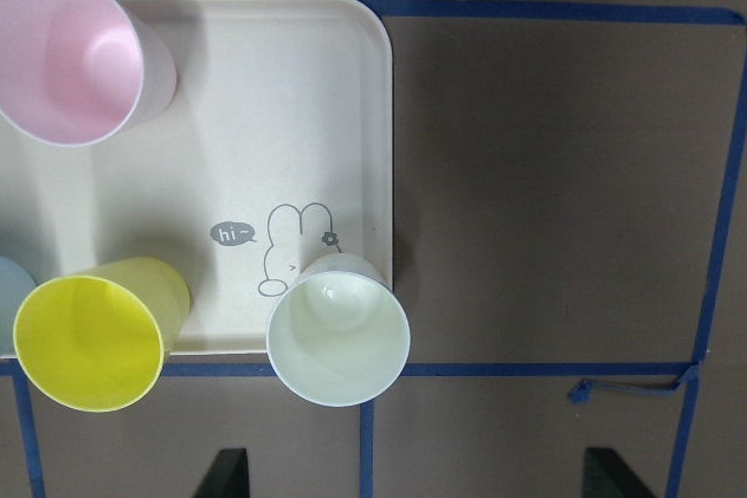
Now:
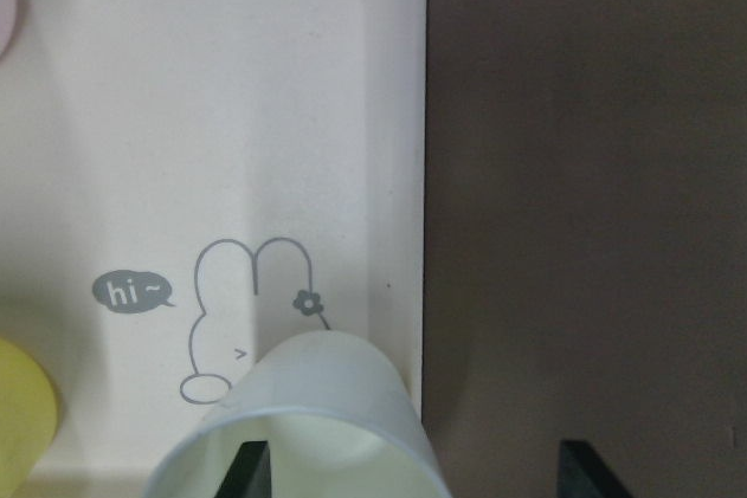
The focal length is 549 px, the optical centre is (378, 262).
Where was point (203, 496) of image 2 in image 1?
[286, 328]
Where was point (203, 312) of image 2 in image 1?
[271, 245]
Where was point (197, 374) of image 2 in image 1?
[267, 279]
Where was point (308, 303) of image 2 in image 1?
[330, 238]
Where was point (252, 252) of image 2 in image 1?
[299, 211]
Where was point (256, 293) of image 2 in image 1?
[301, 234]
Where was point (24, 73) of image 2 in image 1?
[176, 115]
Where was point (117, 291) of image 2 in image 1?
[224, 233]
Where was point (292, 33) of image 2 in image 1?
[322, 94]
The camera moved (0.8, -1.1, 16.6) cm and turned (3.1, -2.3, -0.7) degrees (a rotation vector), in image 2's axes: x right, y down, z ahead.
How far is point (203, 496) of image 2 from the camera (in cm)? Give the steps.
In image 1: (286, 328)
Lens distortion: small
With the camera's turn undone = (286, 328) rotated by (-3.1, 2.3, 0.7) degrees = (307, 357)
Shift in y = 357 - 496 = -139 px
Pixels from centre = 357 - 262 = 95 px
Depth = (focal length × move down - pixels from centre × move ahead) / shift = (549 × (-1.1) - 95 × 16.6) / (-139) = (-603.9 - 1577) / (-139) = -2180.9 / (-139) = 15.7 cm
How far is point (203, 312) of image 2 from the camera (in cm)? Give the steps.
In image 1: (271, 245)
Lens distortion: small
With the camera's turn undone = (271, 245) rotated by (-3.1, 2.3, 0.7) degrees = (294, 274)
Shift in x = 294 - 203 = 91 px
Pixels from centre = 294 - 378 = -84 px
Depth = (focal length × move right - pixels from centre × move ahead) / shift = (549 × 0.8 - (-84) × 16.6) / 91 = (439.2 - (-1394.4)) / 91 = 1833.6 / 91 = 20.1 cm
